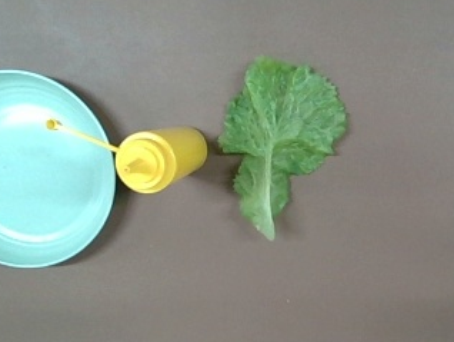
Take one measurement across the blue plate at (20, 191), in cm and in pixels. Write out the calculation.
Real size ≈ 19.8 cm
Edge pixels: (18, 70), (18, 266)
Size in the image = 266 - 70 = 196 px
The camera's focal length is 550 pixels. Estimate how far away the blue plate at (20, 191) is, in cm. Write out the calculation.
Depth = focal length · real size / size in the image = 550 · 19.8 / 196 = 55.6 cm
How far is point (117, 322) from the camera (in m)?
0.605
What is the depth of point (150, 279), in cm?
59.4
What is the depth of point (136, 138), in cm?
42.4
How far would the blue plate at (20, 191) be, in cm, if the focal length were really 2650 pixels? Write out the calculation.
Depth = focal length · real size / size in the image = 2650 · 19.8 / 196 = 267.7 cm
